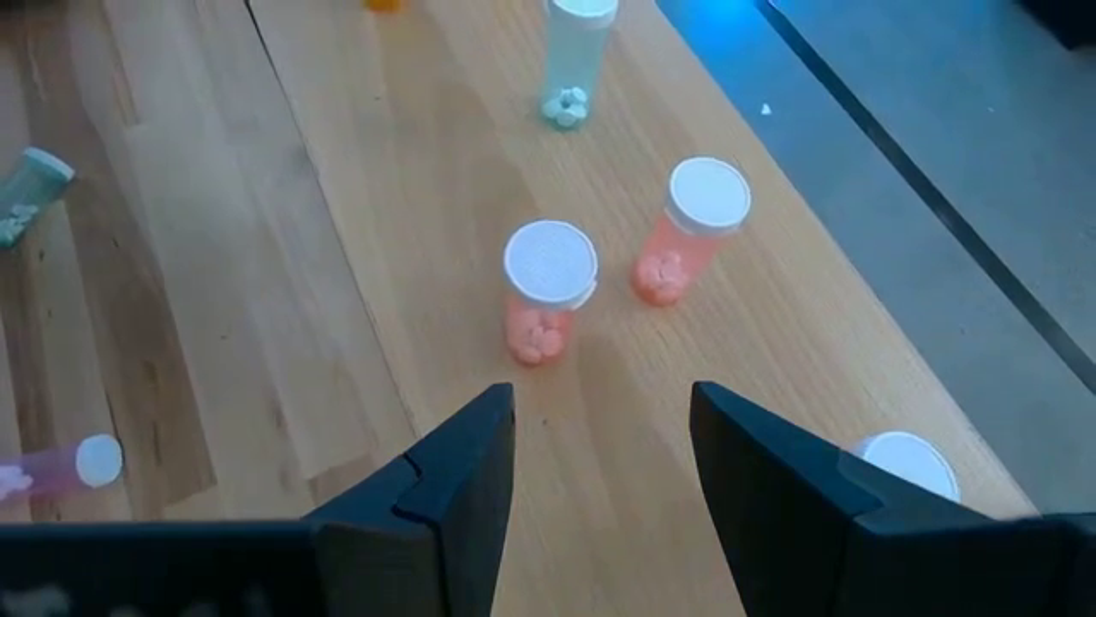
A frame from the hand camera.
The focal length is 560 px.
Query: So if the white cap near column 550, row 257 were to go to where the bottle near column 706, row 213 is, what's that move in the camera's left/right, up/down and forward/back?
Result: 4.7 cm to the right, 1.5 cm up and 1.3 cm forward
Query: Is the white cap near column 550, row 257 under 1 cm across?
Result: No
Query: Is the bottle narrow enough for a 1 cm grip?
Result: No
